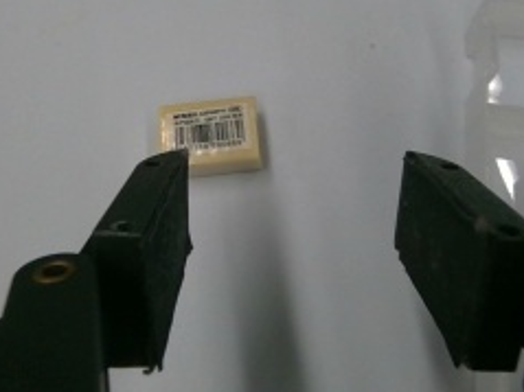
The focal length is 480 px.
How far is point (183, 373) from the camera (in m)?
0.141
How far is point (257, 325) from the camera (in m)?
0.144
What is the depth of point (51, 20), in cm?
19.2
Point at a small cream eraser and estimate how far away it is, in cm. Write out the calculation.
Location: (211, 128)
Endpoints: (160, 143), (258, 133)
Apparent size = √((258 − 160)² + (143 − 133)²) = 99 px
Physical size ≈ 3.2 cm
Depth = focal length × physical size / apparent size = 480 × 3.2 / 99 = 15.5 cm
